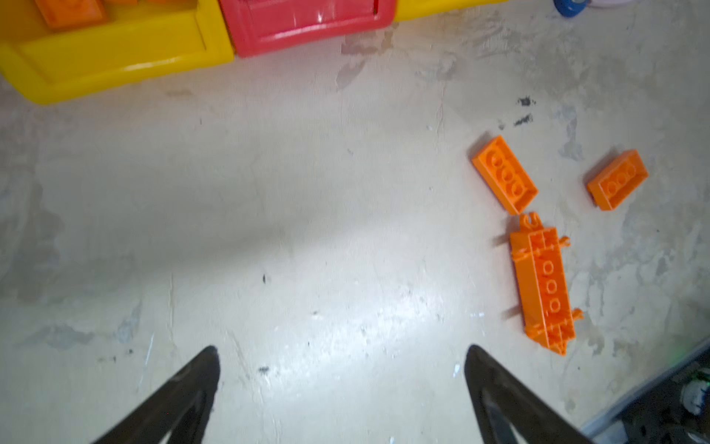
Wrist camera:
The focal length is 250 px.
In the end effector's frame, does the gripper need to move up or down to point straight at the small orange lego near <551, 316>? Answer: down
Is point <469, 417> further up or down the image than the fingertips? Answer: down
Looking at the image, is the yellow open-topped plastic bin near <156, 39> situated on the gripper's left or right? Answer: left
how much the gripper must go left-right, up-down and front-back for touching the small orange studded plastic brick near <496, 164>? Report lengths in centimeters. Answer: 14.8 to the right, 2.3 up, 16.4 forward
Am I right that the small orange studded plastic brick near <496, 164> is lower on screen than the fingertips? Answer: no
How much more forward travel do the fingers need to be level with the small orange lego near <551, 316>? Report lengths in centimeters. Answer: 9.9
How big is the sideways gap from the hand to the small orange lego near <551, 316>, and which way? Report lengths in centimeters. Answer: 19.4 to the right
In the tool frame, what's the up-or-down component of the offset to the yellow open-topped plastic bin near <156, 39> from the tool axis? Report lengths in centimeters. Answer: 10.8 up
